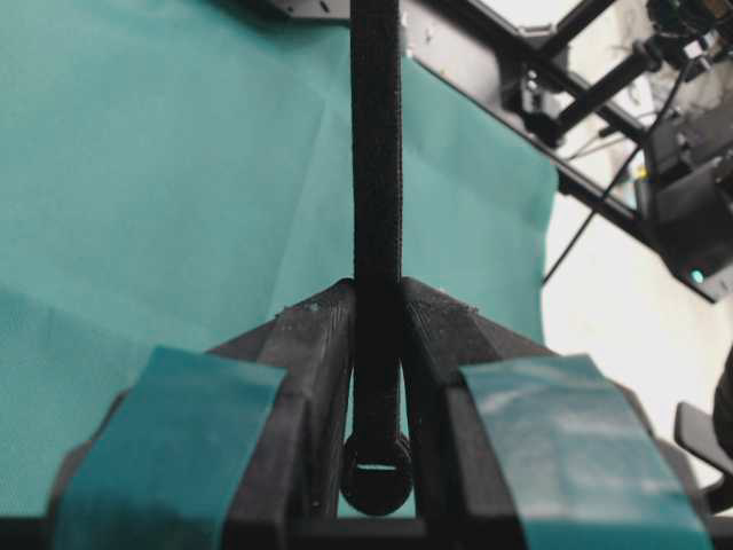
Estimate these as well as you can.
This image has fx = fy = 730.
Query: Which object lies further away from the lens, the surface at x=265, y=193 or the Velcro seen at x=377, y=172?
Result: surface at x=265, y=193
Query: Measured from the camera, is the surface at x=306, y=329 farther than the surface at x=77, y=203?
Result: No.
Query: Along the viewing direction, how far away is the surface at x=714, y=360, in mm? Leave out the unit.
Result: 2672
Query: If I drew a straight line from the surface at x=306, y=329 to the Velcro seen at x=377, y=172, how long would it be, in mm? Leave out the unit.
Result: 46
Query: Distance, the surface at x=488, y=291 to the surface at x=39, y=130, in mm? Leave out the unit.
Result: 358
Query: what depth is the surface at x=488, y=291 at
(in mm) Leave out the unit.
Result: 601
